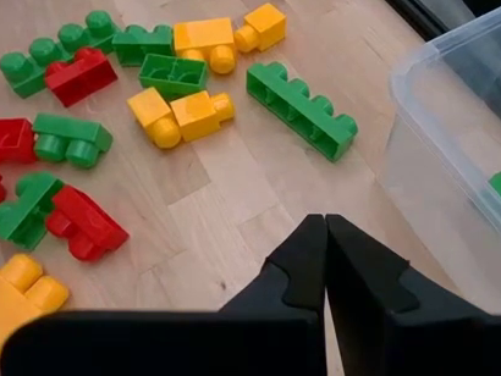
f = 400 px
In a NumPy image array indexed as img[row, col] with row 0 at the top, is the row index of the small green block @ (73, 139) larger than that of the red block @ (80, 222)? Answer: No.
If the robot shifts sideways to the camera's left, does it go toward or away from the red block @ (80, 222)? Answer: Toward.
